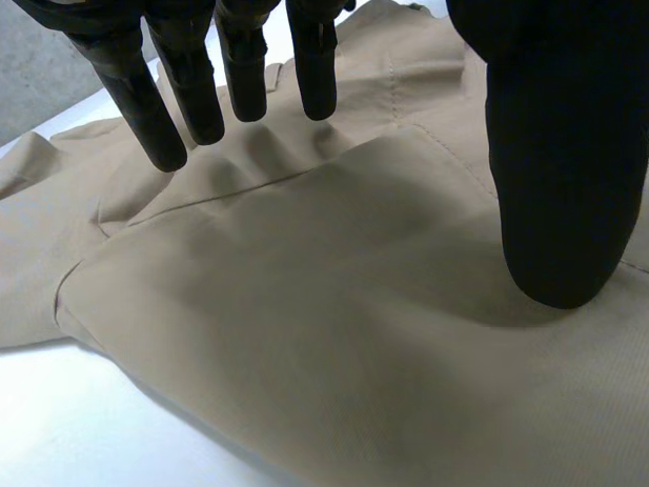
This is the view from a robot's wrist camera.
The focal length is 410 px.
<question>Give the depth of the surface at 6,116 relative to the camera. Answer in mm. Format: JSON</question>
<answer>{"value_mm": 644}</answer>
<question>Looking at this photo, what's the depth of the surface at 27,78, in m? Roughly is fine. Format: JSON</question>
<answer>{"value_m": 0.65}</answer>
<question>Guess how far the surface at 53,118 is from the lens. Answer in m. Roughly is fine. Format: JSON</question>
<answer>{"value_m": 0.68}</answer>
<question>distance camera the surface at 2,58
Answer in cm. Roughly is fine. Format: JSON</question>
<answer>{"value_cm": 63}</answer>
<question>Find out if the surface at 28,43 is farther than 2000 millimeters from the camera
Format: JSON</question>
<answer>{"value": false}</answer>
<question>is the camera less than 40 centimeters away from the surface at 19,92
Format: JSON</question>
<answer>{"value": false}</answer>
